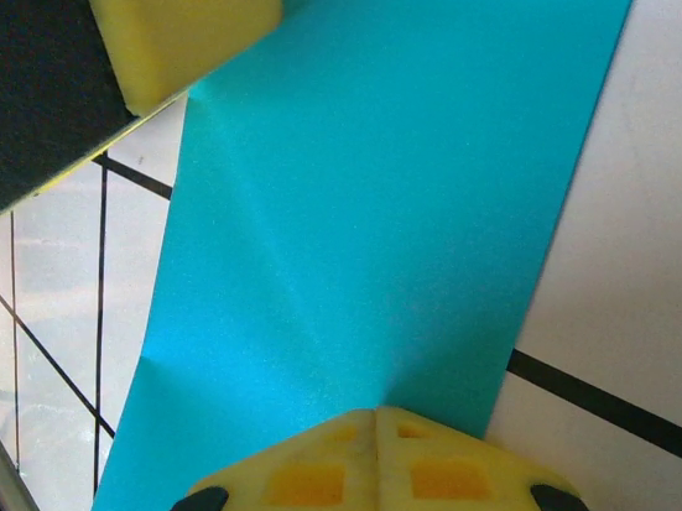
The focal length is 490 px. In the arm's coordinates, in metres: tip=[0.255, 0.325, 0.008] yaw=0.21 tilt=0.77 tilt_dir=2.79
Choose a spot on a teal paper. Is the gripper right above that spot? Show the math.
Teal paper: pixel (379, 160)
Spot straight below the gripper: (385, 430)
Offset right in the picture ≈ 0.001 m
Offset up in the picture ≈ 0.052 m
Picture right, in the arm's axes = (cos(yaw), sin(yaw)) = (cos(0.21), sin(0.21)) = (0.978, 0.208)
Picture up, in the arm's axes = (-sin(yaw), cos(yaw)) = (-0.208, 0.978)
Move = offset right · picture right + offset up · picture up = 0.001 · (0.978, 0.208) + 0.052 · (-0.208, 0.978) = (-0.010, 0.051) m
Target = tip + move = (0.255, 0.325) + (-0.010, 0.051) = (0.245, 0.376) m
Length of the move = √((-0.010)² + 0.051²) = 0.052 m
Lined up (within 0.02 m)? 0.052 ≥ 0.02, so no
